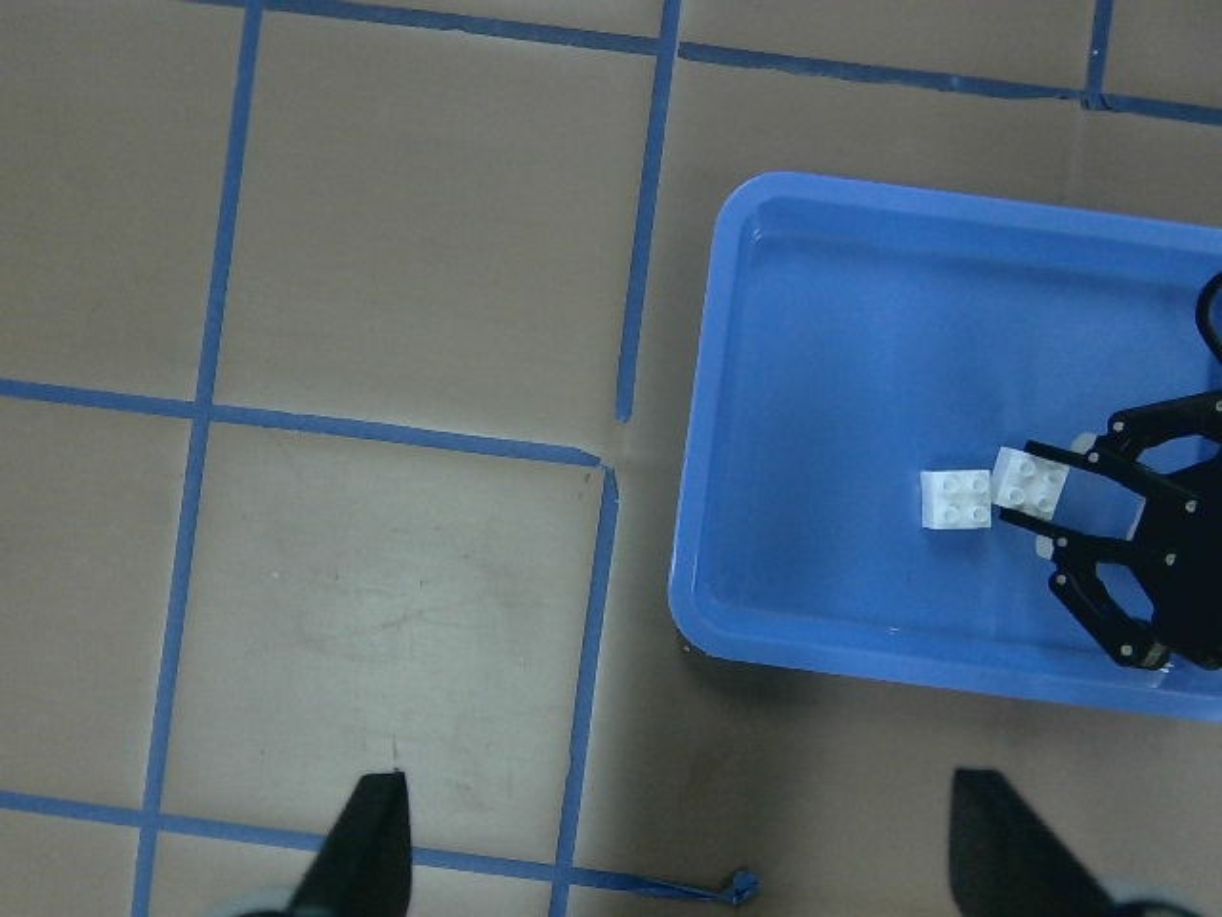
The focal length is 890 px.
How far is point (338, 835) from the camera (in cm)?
12.3
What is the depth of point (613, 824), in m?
0.510
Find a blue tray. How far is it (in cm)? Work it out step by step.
Position in the image: (898, 333)
Endpoints: (941, 685), (1001, 202)
Apparent span = sqrt((1001 - 941)^2 + (685 - 202)^2) = 487 px
Physical span: about 26.4 cm
Distance from the camera = focal length * physical span / apparent span = 890 * 26.4 / 487 = 48.2 cm
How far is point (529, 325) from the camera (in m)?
0.513
